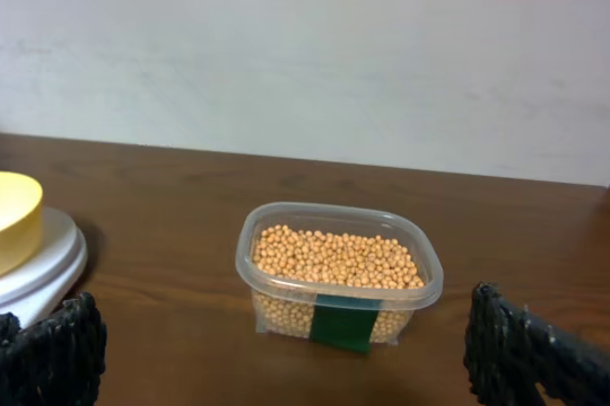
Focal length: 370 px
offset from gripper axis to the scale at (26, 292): Left 7.8 inches, then down 4.4 inches.
